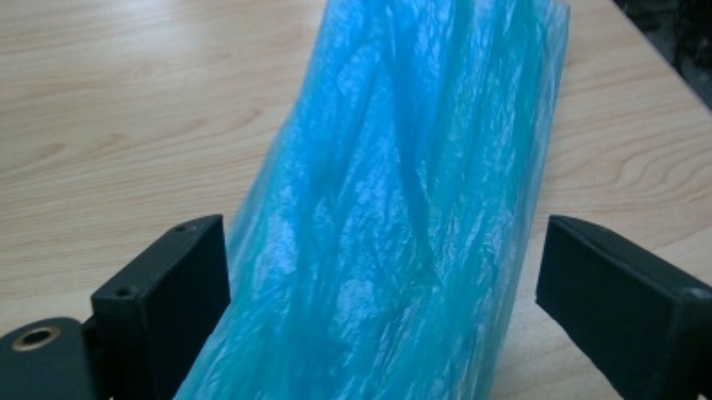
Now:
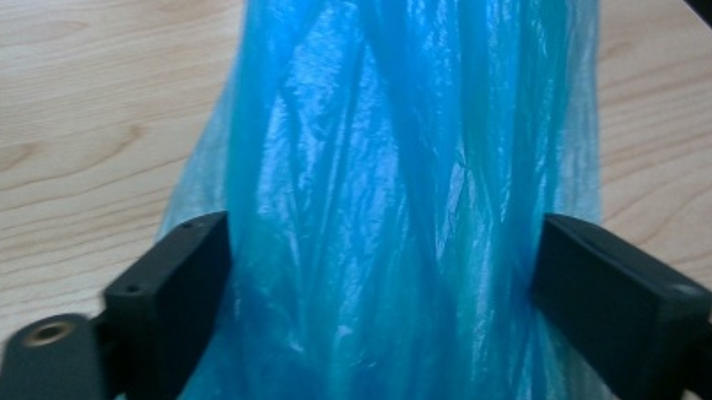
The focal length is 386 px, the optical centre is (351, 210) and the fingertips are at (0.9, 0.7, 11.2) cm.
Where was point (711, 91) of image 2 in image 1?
[637, 87]
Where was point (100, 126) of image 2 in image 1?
[237, 109]
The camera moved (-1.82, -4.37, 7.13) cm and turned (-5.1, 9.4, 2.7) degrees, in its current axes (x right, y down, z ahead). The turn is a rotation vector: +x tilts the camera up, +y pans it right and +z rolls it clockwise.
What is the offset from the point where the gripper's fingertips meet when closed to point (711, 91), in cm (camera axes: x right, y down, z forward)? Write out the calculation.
Same point in image 1: (637, 87)
Lens distortion: small
Without the rotation = (637, 87) rotated by (5.1, -9.4, -2.7) degrees = (550, 51)
Parallax in x = 550 - 711 = -161 px
Pixels from centre = 550 - 351 = 199 px
Depth = (focal length × move right - pixels from centre × move ahead) / parallax = (386 × (-1.82) - 199 × 7.13) / (-161) = (-702.52 - 1418.87) / (-161) = -2121.39 / (-161) = 13.2 cm
Right of the camera = (x - centre x) × depth / focal length = (711 - 351) × 13.2 / 386 = 12.3 cm
Down from the camera = (y - centre y) × depth / focal length = (91 - 210) × 13.2 / 386 = -4.1 cm
From the fingertips = (right, down, depth) - fingertips = (12.3, -4.1, 13.2) - (0.9, 0.7, 11.2) = (11.4, -4.8, 2.0) cm
Between the fingers? no
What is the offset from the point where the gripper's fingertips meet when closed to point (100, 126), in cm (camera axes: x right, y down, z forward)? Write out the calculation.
Same point in image 1: (237, 109)
Lens distortion: small
Without the rotation = (237, 109) rotated by (5.1, -9.4, -2.7) degrees = (153, 71)
Parallax in y = 71 - 126 = -55 px
Pixels from centre = 71 - 210 = -139 px
Depth = (focal length × move down - pixels from centre × move ahead) / parallax = (386 × (-4.37) - (-139) × 7.13) / (-55) = (-1686.82 - (-991.07)) / (-55) = -695.75 / (-55) = 12.7 cm
Right of the camera = (x - centre x) × depth / focal length = (100 - 351) × 12.7 / 386 = -8.3 cm
Down from the camera = (y - centre y) × depth / focal length = (126 - 210) × 12.7 / 386 = -2.8 cm
From the fingertips = (right, down, depth) - fingertips = (-8.3, -2.8, 12.7) - (0.9, 0.7, 11.2) = (-9.2, -3.5, 1.5) cm
Between the fingers? no
